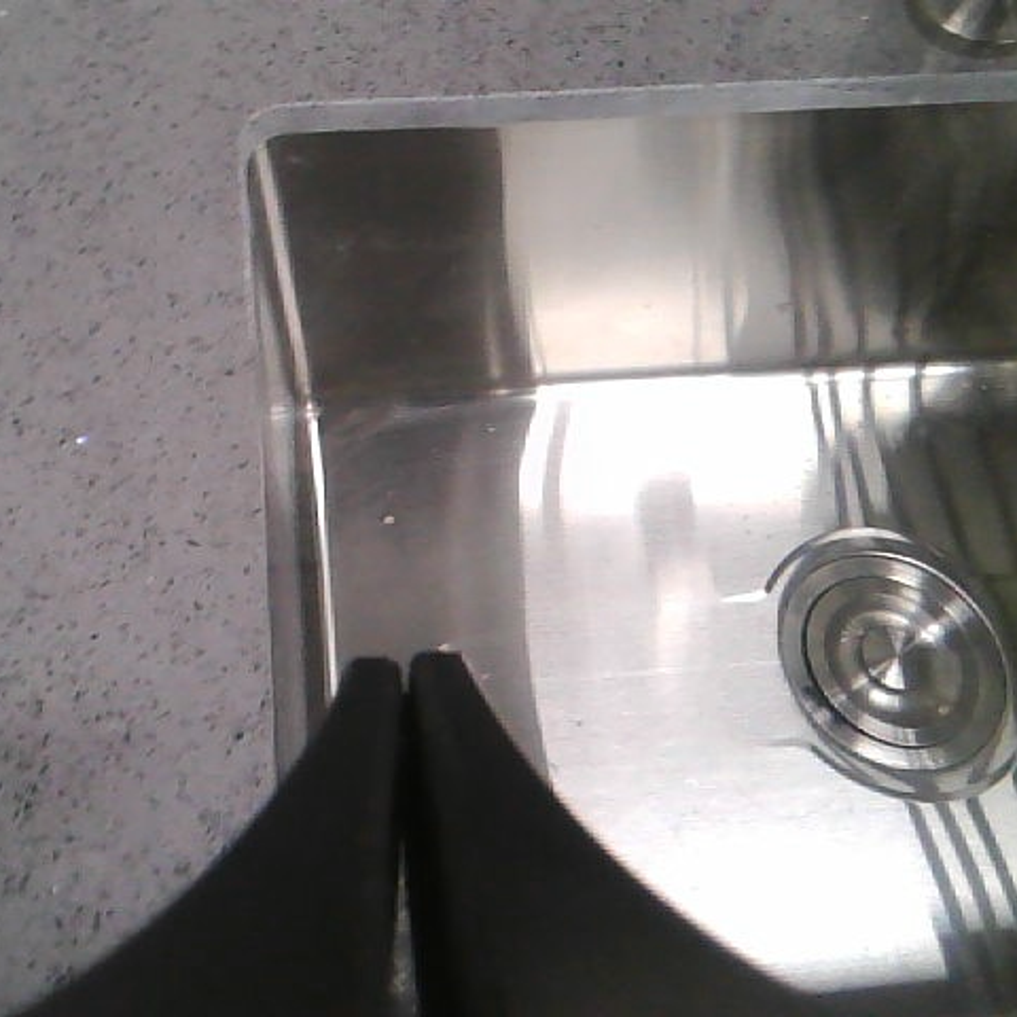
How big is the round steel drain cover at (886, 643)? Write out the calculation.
Physical size ≈ 13.0 cm
Opposite edges: (837, 533), (951, 789)
Size in the image = √((951 − 837)² + (789 − 533)²) = 280 px
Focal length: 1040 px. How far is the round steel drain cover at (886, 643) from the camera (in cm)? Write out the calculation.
Depth = focal length × physical size ÷ size in the image = 1040 × 13.0 ÷ 280 = 48.3 cm
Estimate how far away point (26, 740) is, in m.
0.278
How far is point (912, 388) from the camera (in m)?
0.580
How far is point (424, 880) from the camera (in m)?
0.095
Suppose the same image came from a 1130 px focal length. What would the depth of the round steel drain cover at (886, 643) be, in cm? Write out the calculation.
Depth = focal length × physical size ÷ size in the image = 1130 × 13.0 ÷ 280 = 52.5 cm
